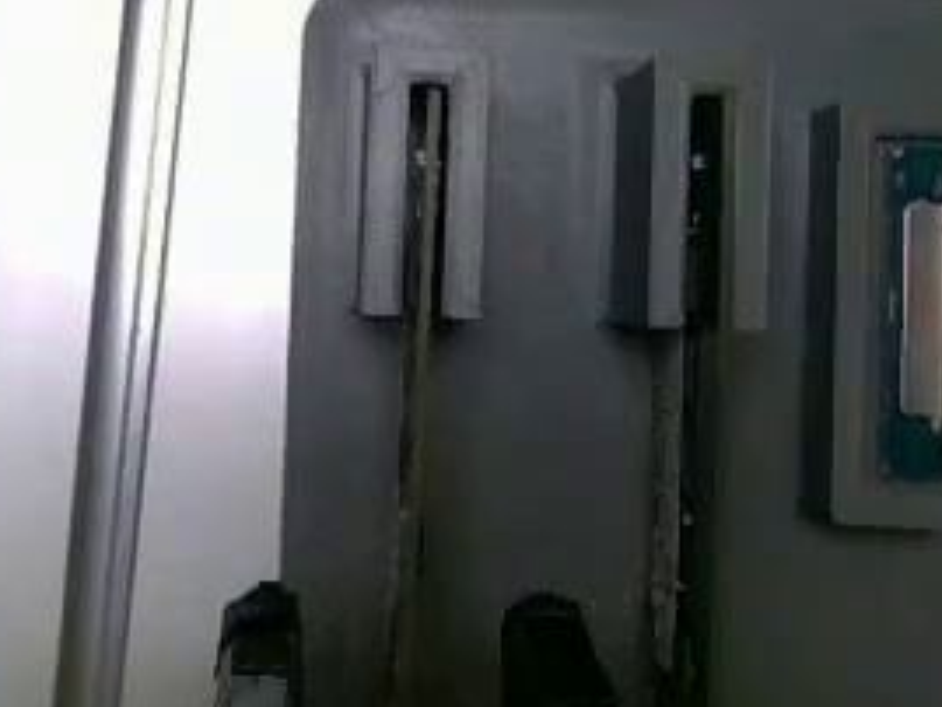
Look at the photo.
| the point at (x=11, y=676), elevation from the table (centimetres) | 0 |
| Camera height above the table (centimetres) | 20 |
